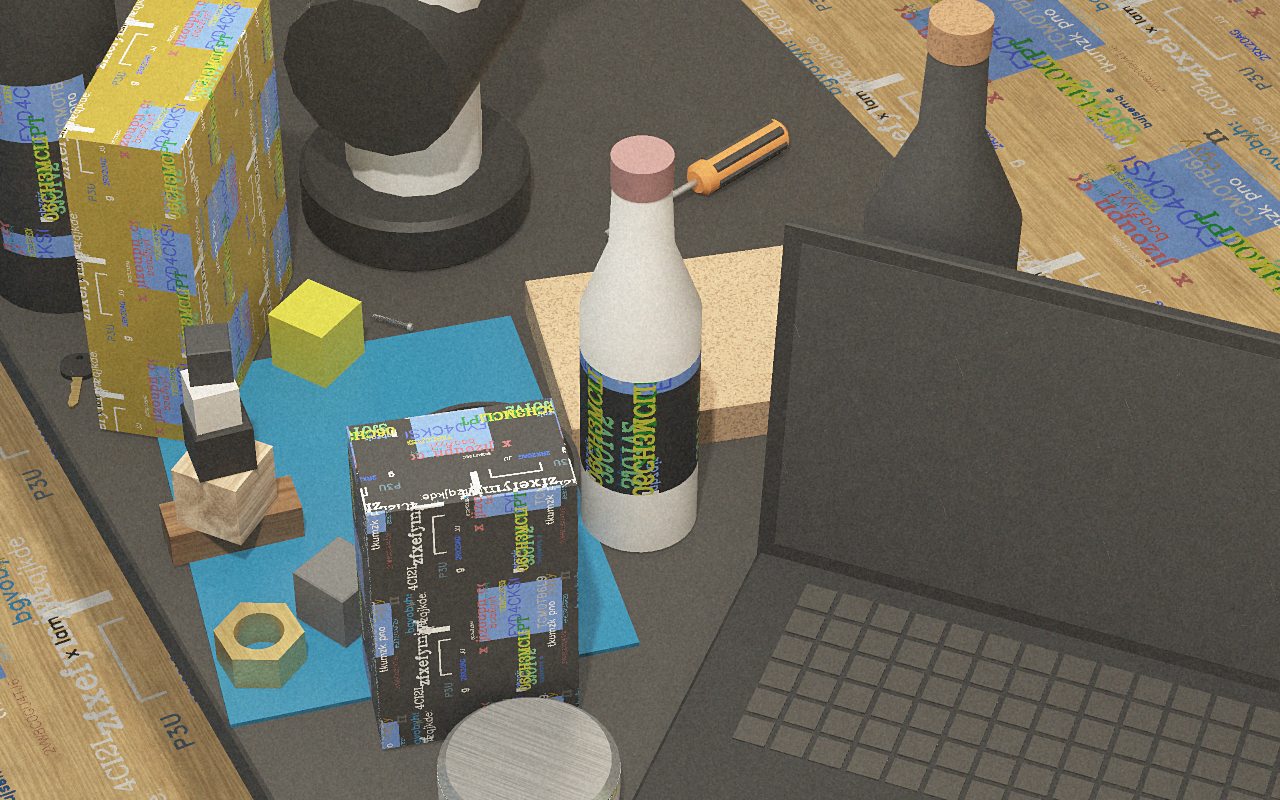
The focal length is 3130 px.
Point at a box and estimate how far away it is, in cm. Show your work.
Position in the image: (464, 564)
Opposite edges: (358, 581), (577, 565)
Size in the image = √((577 - 358)² + (581 - 565)²) = 220 px
Actual size ≈ 10.2 cm
Depth = focal length × actual size / size in the image = 3130 × 10.2 / 220 = 145.1 cm
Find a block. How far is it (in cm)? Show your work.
Position in the image: (220, 448)
Opposite edges: (185, 444), (253, 436)
Size in the image = √((253 - 185)² + (444 - 436)²) = 68 px
Actual size ≈ 3.3 cm
Depth = focal length × actual size / size in the image = 3130 × 3.3 / 68 = 151.9 cm
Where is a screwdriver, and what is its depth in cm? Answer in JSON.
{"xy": [734, 159], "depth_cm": 181.7}
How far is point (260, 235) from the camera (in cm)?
168.5
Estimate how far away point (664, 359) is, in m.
1.51
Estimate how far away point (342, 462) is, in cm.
164.6
